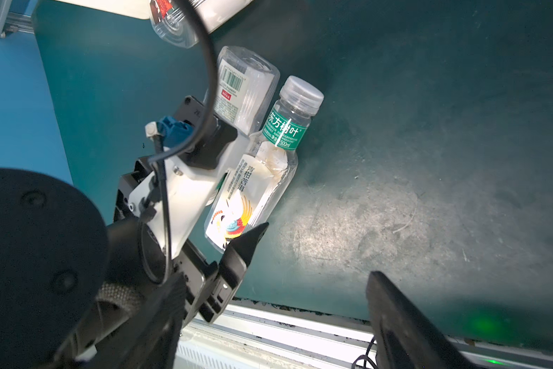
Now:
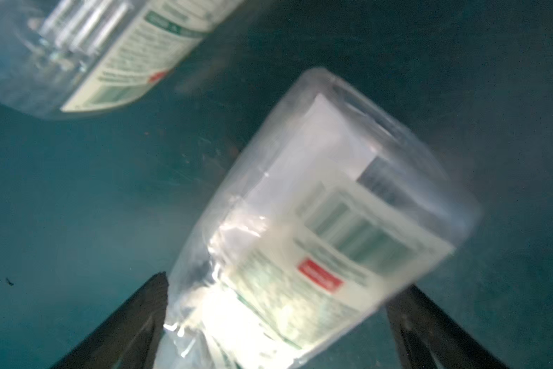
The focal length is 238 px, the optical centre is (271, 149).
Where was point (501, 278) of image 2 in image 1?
[322, 135]
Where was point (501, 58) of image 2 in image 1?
[302, 40]
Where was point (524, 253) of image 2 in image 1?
[327, 121]
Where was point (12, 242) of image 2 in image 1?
[146, 148]
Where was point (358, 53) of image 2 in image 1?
[263, 44]
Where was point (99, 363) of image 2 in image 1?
on the gripper
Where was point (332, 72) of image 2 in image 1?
[256, 51]
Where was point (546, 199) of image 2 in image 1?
[328, 93]
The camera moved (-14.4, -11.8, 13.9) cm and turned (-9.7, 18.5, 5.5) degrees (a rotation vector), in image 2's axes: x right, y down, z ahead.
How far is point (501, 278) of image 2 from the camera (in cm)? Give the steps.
Match in image 1: (322, 135)
Lens distortion: small, but non-square pixels can throw off triangulation
Depth: about 11.5 cm
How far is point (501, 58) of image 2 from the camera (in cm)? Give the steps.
Match in image 1: (302, 40)
Lens distortion: small, but non-square pixels can throw off triangulation
Depth: about 8.8 cm
